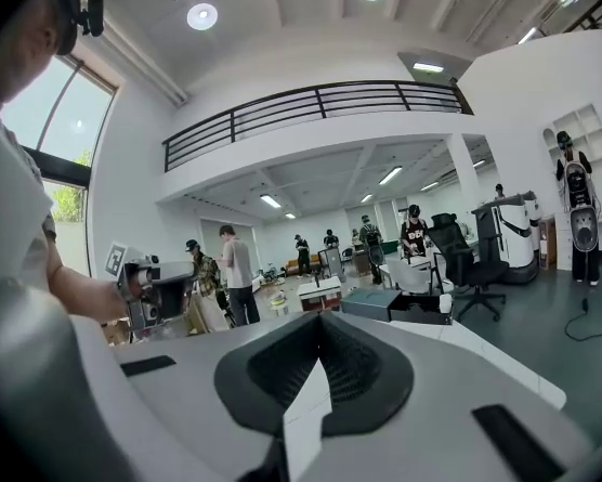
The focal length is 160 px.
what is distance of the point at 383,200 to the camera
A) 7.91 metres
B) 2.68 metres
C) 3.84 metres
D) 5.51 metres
D
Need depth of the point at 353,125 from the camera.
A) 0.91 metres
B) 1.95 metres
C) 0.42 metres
B
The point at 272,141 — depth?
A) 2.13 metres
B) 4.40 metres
A
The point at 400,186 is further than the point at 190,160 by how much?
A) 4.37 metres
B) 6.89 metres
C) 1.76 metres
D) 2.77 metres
D
